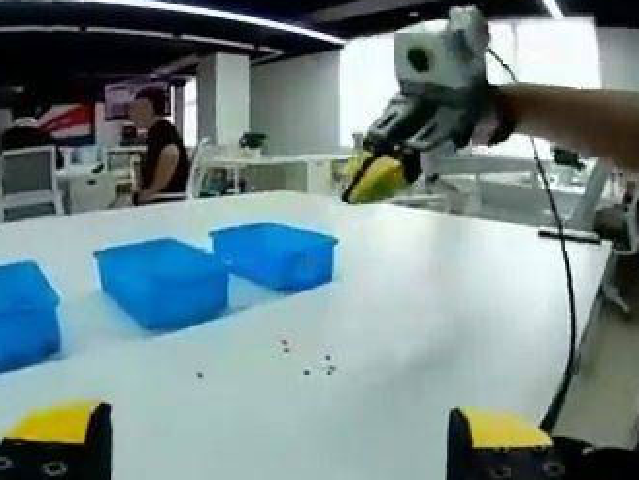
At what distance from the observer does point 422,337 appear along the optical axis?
40.3 centimetres

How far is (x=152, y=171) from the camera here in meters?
2.112

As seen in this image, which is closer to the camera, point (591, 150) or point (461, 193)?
point (591, 150)

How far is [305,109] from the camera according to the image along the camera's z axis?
5.271m

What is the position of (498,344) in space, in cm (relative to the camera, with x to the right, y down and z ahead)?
(18.3, 10.6, 37.9)

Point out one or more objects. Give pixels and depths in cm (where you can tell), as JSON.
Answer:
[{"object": "white table", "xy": [201, 440], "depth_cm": 24.1}, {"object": "cable", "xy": [571, 306]}]

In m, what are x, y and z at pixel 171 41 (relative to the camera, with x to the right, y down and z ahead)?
(-1.873, -2.600, 4.659)

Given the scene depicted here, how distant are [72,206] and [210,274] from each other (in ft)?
9.309

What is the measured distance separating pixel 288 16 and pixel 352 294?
15.519 ft

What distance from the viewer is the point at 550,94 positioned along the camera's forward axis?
349 millimetres

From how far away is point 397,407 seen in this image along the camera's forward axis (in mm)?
288

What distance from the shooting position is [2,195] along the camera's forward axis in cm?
201.8

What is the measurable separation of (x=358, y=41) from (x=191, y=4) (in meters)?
2.309

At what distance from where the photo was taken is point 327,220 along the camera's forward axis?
98.2cm

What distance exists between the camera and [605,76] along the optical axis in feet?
11.471

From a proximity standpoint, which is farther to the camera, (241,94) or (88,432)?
(241,94)

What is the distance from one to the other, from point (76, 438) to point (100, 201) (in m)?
3.237
